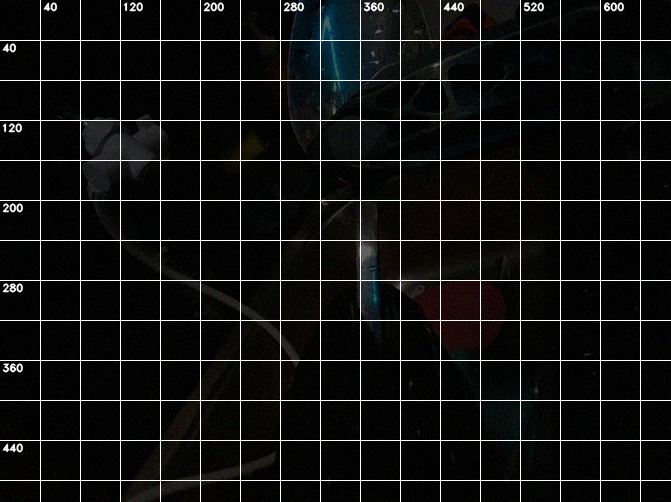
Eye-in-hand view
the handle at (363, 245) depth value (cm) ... 11
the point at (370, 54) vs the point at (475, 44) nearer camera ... point at (475, 44)
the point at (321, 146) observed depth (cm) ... 11
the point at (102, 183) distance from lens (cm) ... 36
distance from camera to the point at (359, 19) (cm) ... 15
